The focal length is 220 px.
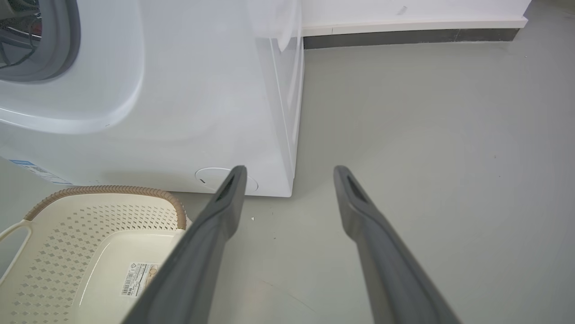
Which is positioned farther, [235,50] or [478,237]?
[478,237]

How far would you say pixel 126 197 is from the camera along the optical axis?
0.367 metres

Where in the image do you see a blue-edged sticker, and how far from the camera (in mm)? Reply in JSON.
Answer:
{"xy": [40, 171], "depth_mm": 478}

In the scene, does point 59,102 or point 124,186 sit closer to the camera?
point 59,102

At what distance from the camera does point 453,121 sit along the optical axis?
0.530 metres

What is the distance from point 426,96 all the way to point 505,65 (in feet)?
0.948

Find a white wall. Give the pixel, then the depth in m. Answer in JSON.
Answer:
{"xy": [404, 11], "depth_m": 0.654}

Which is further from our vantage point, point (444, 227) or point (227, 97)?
point (444, 227)

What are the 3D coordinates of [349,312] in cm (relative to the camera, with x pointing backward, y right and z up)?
(-34.6, 10.2, -24.7)

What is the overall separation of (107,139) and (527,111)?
35.20 inches

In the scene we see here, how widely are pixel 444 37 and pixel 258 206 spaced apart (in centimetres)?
78.6

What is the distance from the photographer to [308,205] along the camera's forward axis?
0.460 metres

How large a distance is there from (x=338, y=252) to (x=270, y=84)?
12.56 inches

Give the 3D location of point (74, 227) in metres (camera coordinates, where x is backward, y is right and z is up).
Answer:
(-0.407, -0.404, -0.131)

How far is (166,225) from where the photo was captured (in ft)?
1.388

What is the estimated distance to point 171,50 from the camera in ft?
0.625

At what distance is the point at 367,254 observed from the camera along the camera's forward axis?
7.2 cm

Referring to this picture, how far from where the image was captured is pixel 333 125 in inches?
22.68

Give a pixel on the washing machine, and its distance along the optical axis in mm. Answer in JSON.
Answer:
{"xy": [188, 113], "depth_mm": 257}

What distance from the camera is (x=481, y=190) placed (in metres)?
0.426
